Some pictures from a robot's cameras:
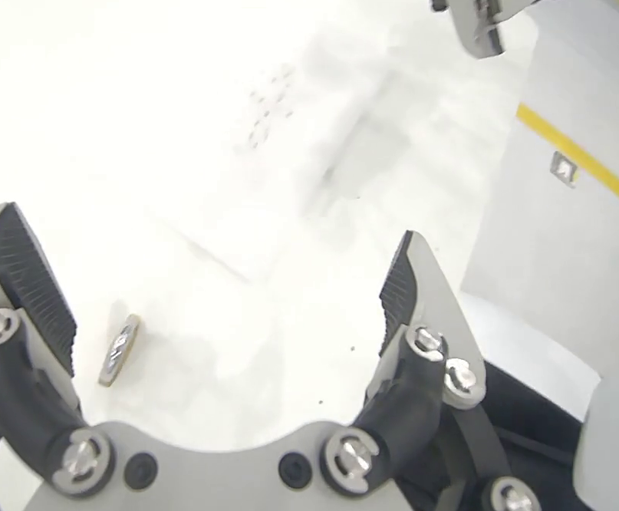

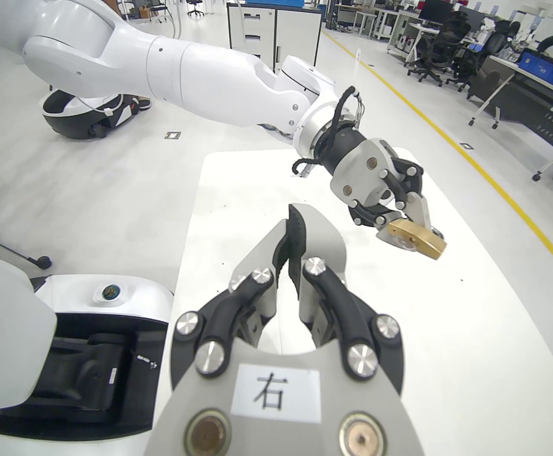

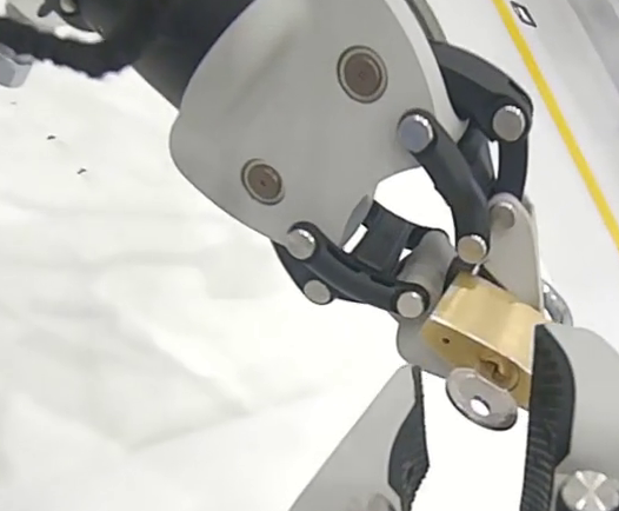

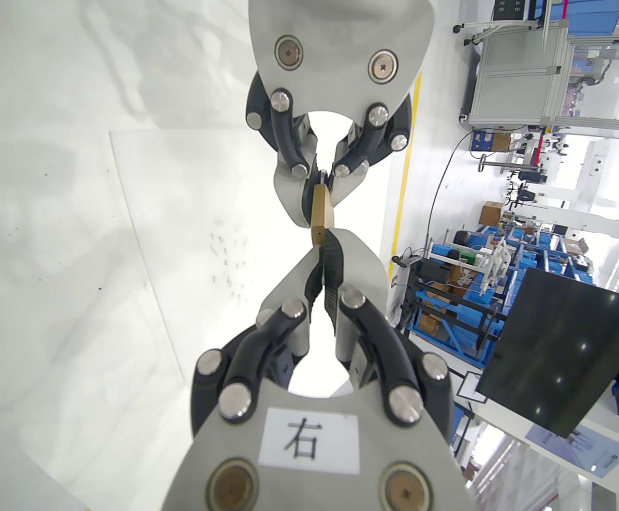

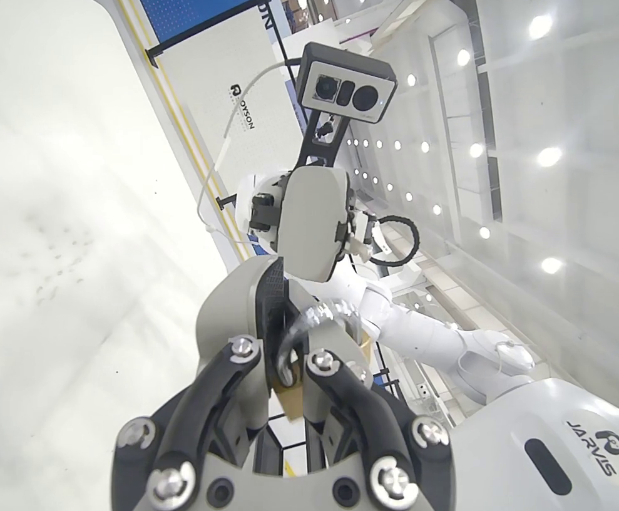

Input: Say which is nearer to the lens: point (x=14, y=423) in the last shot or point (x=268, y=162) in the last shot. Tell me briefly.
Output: I'd say point (x=14, y=423) in the last shot.
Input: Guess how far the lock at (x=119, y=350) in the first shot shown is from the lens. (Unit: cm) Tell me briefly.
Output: 23.2 cm from the camera.
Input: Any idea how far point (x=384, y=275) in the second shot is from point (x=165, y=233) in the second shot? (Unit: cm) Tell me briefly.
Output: Around 129.8 cm.
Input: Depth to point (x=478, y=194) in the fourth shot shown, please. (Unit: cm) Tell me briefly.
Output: Roughly 432.5 cm from the viewpoint.
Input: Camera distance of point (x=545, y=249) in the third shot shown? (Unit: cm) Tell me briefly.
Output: 181.2 cm from the camera.
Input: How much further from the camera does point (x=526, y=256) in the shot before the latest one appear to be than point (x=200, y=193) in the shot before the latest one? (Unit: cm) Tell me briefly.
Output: Point (x=526, y=256) in the shot before the latest one sits 405.9 cm further back.
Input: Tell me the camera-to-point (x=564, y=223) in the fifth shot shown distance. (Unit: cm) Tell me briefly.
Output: Close to 726.0 cm.
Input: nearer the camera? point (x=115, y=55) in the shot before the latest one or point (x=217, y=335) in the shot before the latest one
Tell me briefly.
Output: Point (x=115, y=55) in the shot before the latest one is closer to the camera.
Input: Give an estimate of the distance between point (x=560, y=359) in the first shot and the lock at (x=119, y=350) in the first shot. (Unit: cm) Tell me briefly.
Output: It comes to 93.2 cm.
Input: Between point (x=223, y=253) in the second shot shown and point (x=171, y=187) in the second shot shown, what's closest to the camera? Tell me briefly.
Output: Point (x=223, y=253) in the second shot shown, it seems.
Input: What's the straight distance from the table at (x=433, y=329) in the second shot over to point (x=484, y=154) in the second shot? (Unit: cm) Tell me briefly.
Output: Looks like 279.4 cm.
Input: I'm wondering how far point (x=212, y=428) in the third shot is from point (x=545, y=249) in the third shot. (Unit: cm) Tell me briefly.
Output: Straight line: 174.0 cm.
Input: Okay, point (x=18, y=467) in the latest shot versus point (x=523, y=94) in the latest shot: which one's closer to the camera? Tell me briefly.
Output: Point (x=18, y=467) in the latest shot is closest.
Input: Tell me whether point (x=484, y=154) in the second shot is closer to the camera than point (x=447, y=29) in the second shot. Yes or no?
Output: Yes
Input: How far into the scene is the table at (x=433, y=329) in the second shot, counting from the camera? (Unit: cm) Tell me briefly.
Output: Looks like 30.3 cm.
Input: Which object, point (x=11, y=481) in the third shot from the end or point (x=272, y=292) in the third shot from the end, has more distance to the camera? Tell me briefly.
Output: Point (x=272, y=292) in the third shot from the end lies farther out.
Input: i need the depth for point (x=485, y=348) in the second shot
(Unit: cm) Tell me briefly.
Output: It's 28.4 cm away.
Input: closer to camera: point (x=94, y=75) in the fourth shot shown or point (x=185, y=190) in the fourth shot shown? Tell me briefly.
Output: Going with point (x=94, y=75) in the fourth shot shown.
